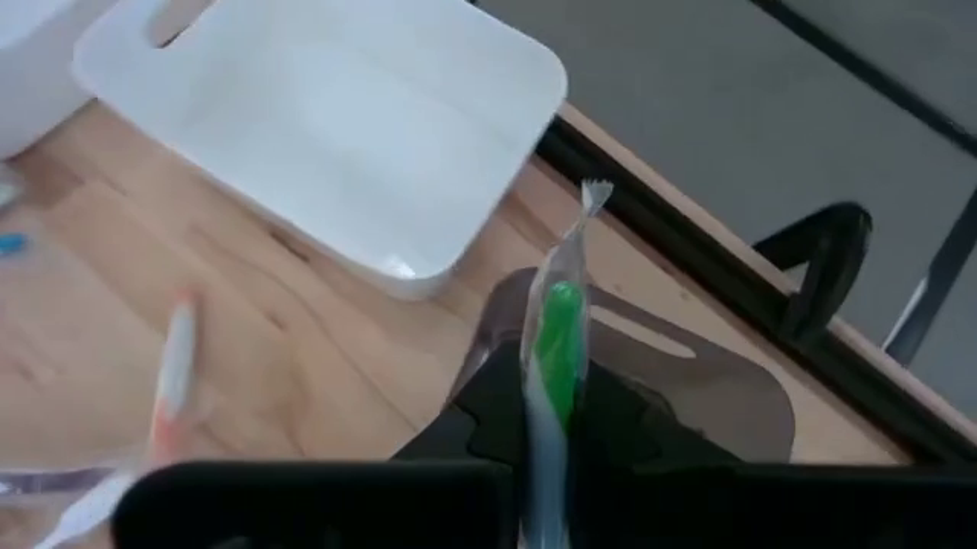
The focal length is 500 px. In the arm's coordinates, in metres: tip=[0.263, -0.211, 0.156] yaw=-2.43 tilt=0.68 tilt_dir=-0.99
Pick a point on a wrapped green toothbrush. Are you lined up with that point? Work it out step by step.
Wrapped green toothbrush: pixel (556, 349)
Going straight down, the gripper lands at: (476, 408)
Gap right in the picture ≈ -0.001 m
Gap up in the picture ≈ -0.002 m
Picture right, in the arm's axes = (cos(yaw), sin(yaw)) = (cos(-2.43), sin(-2.43)) = (-0.757, -0.653)
Picture up, in the arm's axes = (-sin(yaw), cos(yaw)) = (0.653, -0.757)
Move = gap right × picture right + gap up × picture up = -0.001 × (-0.757, -0.653) + (-0.002) × (0.653, -0.757) = (-0.001, 0.002) m
Target = tip + move = (0.263, -0.211) + (-0.001, 0.002) = (0.262, -0.209) m
Length of the move = √((-0.001)² + 0.002²) = 0.002 m
Lined up (within 0.02 m)? 0.002 < 0.02, so yes
